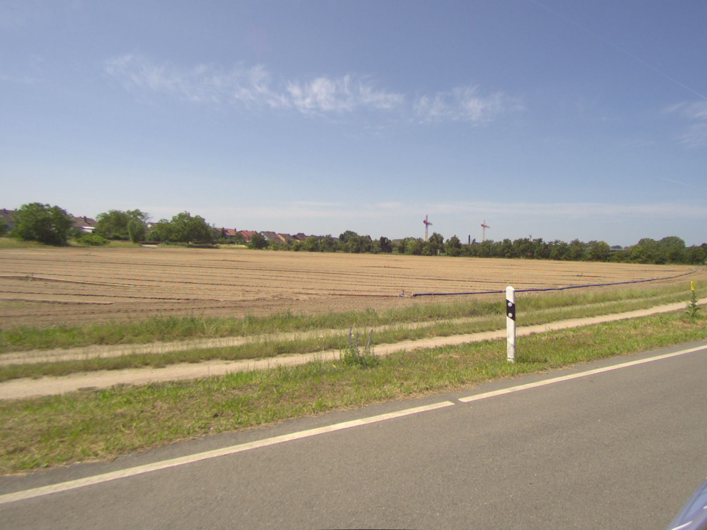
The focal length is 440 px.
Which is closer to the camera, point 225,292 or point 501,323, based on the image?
point 501,323

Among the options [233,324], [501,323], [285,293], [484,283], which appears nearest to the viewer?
[233,324]

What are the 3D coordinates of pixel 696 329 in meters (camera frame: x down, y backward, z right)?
(1.43, -9.80, 7.89)

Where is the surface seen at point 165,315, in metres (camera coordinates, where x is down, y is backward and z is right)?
(1.17, -10.83, -4.55)

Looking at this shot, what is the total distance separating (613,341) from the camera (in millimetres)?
8292

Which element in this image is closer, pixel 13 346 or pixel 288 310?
pixel 13 346

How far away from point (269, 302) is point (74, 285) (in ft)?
34.3

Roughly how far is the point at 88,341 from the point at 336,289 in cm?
1279

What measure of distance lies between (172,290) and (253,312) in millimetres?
7552

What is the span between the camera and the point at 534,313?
1219 centimetres

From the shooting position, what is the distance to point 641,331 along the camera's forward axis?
9374mm

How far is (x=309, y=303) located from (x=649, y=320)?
9.97m

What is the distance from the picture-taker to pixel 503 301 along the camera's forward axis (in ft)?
48.2

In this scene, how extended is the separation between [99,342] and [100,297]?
6.65 metres

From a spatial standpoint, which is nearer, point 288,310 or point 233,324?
point 233,324

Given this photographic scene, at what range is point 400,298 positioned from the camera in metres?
16.7

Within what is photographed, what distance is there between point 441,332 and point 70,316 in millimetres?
8683

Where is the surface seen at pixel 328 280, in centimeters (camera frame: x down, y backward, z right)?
(89, -2609, -142)

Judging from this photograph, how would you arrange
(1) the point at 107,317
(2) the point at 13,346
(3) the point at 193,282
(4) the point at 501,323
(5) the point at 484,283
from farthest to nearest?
(5) the point at 484,283, (3) the point at 193,282, (4) the point at 501,323, (1) the point at 107,317, (2) the point at 13,346

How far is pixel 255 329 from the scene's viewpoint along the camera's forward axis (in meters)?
9.89

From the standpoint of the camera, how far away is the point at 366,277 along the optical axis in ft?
94.7

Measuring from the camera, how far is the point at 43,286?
61.0 ft

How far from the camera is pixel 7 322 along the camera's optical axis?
840 centimetres
